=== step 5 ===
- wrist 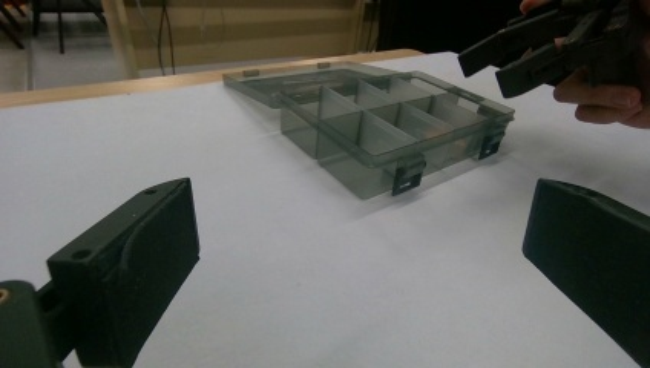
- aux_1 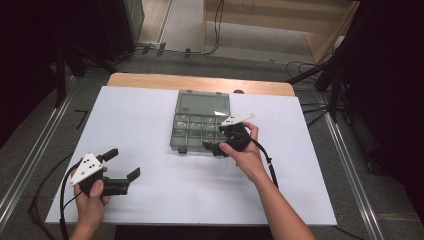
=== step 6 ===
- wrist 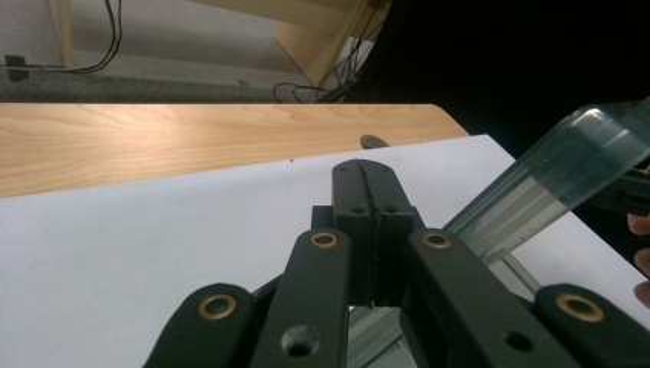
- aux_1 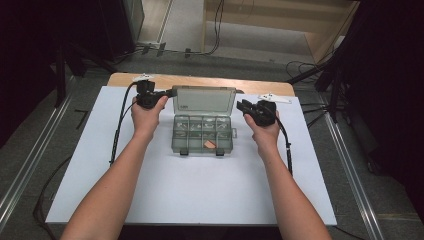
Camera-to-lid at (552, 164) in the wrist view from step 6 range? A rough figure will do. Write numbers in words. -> Eight centimetres
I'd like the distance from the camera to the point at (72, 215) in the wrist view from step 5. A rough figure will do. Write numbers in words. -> Twenty-one centimetres
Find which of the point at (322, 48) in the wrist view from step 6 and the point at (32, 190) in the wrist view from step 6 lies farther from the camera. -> The point at (322, 48) in the wrist view from step 6
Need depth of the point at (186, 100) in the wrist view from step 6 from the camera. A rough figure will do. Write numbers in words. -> One hundred thirty-eight centimetres
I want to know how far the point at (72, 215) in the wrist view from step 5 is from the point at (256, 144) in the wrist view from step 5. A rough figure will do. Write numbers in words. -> Fifteen centimetres
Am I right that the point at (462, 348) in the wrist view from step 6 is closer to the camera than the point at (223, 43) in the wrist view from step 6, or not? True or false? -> True
